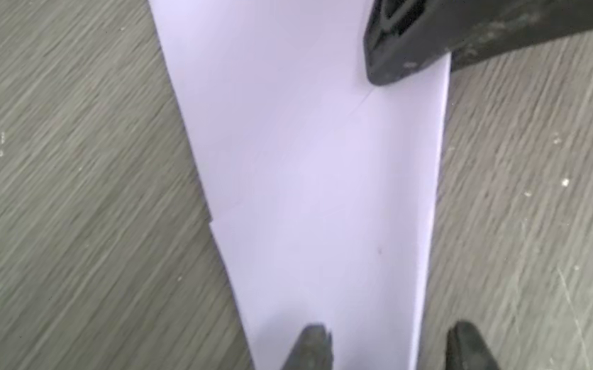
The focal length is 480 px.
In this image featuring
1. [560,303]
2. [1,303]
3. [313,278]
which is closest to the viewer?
[560,303]

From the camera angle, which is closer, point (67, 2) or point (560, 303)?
point (560, 303)

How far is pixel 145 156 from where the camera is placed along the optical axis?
165 millimetres

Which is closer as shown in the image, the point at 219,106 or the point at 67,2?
the point at 219,106

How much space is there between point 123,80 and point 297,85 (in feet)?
0.211

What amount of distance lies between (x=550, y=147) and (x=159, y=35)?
140mm

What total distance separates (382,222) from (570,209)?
5.1 cm

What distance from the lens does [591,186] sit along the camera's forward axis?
0.122 m

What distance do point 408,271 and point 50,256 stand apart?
0.349 feet

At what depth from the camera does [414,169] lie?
0.452 feet

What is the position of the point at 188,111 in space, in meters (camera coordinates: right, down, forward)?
(-0.035, -0.024, 0.166)

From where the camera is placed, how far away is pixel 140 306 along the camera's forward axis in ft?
0.491

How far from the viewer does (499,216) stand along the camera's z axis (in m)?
0.127

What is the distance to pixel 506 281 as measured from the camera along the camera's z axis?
0.122 metres

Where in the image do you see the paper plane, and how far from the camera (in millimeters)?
(314,118), 152 millimeters

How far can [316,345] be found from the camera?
92 mm

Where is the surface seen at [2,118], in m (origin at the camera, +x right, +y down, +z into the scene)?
(-0.101, -0.024, 0.187)

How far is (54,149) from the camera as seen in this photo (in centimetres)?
17.6
